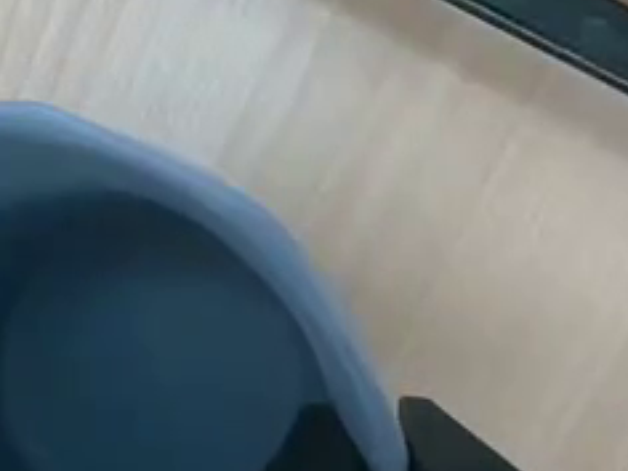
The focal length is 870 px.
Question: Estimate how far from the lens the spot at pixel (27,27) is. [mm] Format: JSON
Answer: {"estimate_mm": 178}

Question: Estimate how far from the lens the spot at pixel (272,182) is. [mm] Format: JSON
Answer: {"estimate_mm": 178}

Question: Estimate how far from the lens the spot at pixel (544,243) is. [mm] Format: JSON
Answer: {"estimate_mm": 179}

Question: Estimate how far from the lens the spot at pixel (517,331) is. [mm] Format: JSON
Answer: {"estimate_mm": 179}

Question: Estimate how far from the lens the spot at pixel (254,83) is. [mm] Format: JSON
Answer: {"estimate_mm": 178}

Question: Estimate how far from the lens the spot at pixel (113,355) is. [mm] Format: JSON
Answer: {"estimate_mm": 146}

